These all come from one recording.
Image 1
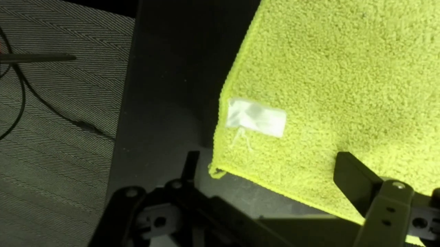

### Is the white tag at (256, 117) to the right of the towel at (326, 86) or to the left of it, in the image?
left

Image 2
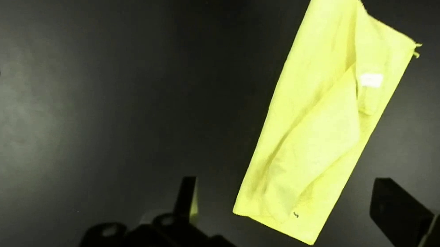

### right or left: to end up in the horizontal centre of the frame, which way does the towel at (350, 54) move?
left

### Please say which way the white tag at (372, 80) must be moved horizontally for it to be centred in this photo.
left

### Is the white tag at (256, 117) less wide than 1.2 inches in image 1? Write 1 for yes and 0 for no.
1

